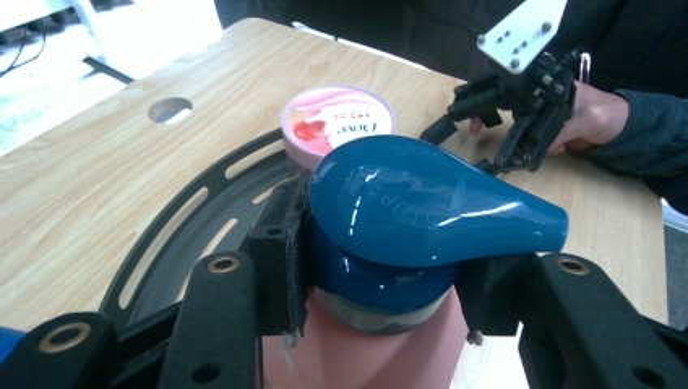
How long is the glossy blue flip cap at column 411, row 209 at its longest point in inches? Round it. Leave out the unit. 2
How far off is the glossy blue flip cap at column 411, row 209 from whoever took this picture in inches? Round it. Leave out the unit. 3
